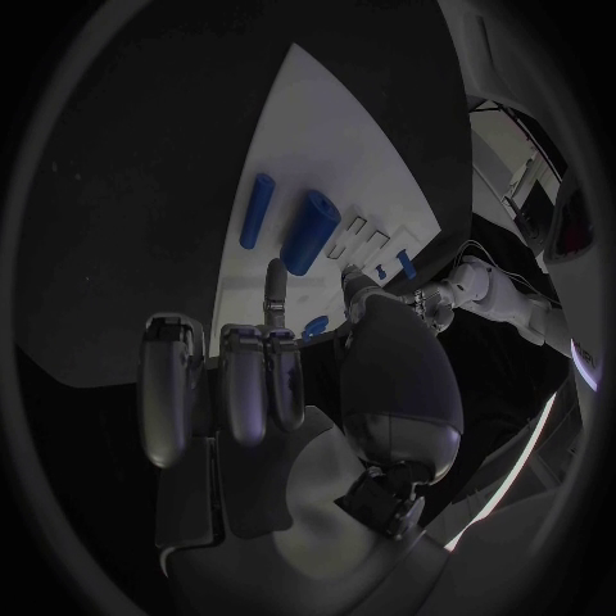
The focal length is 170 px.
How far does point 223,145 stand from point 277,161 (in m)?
0.032

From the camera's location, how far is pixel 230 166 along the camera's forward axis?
8.2 centimetres

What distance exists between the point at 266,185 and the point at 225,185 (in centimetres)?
2.7

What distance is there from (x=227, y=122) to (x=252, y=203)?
42 mm

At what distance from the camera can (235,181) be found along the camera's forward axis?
0.299 feet

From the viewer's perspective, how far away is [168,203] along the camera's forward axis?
80 millimetres

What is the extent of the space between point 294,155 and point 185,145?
0.062m

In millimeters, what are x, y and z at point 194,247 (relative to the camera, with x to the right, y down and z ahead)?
(-84, -37, 113)

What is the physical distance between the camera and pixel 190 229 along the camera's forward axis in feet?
0.330

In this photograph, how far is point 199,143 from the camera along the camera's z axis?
0.064 meters

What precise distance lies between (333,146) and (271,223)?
2.51 inches

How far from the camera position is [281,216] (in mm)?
124

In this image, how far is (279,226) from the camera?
131 mm

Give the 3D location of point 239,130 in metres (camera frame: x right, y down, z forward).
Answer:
(-0.034, -0.075, 0.069)

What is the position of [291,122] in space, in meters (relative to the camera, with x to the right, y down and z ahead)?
(-0.006, -0.079, 0.072)

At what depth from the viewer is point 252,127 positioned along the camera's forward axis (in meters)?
0.070

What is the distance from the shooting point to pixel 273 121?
6.9 centimetres
